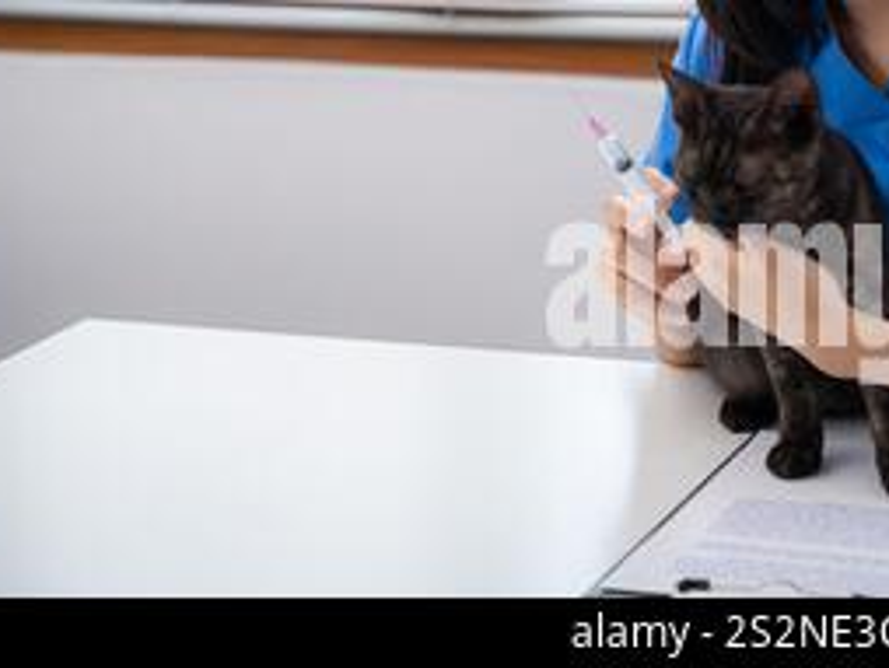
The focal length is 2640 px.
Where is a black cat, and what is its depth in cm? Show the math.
Position in the image: (806, 194)
Edge pixels: (736, 89), (887, 491)
Size in the image = √((887 − 736)² + (491 − 89)²) = 429 px
Real size ≈ 24.6 cm
Distance from the camera = focal length × real size / size in the image = 2640 × 24.6 / 429 = 151.4 cm
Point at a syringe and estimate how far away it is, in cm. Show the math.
Position in the image: (628, 173)
Edge pixels: (582, 106), (673, 239)
Size in the image = √((673 − 582)² + (239 − 106)²) = 161 px
Real size ≈ 10.1 cm
Distance from the camera = focal length × real size / size in the image = 2640 × 10.1 / 161 = 165.6 cm
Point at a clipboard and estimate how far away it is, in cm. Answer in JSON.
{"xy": [827, 501], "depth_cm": 158.2}
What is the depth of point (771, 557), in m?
1.509
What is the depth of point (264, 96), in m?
2.665
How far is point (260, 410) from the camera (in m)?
1.778
